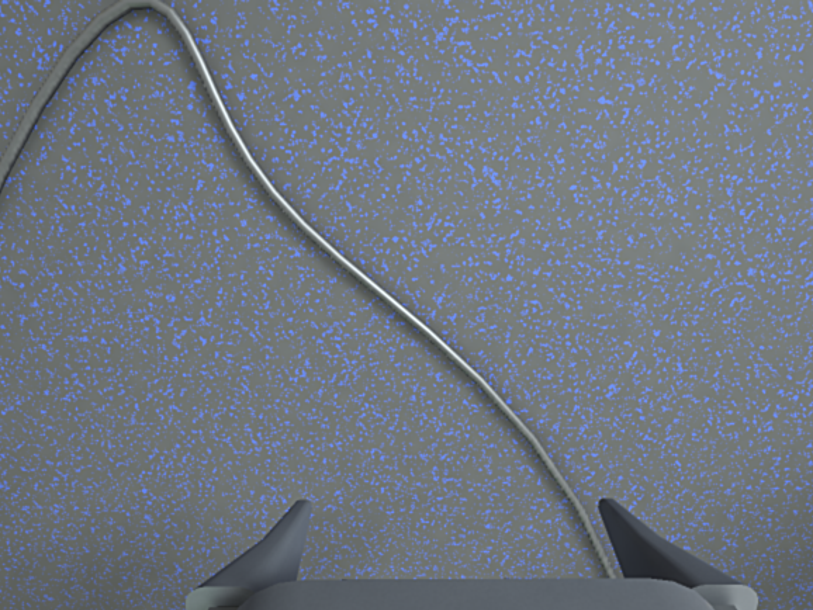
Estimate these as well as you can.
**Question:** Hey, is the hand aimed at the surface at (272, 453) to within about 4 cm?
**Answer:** no

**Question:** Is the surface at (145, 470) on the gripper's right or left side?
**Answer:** Should be left.

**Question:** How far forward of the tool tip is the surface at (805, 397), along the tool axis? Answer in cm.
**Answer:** Around 7.8 cm to go.

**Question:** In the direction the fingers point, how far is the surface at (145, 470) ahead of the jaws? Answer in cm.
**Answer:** Looks like 8.4 cm.

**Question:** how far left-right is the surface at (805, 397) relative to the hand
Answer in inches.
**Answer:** That's 6.8 in right.

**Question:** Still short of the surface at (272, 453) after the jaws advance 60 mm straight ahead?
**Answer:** yes

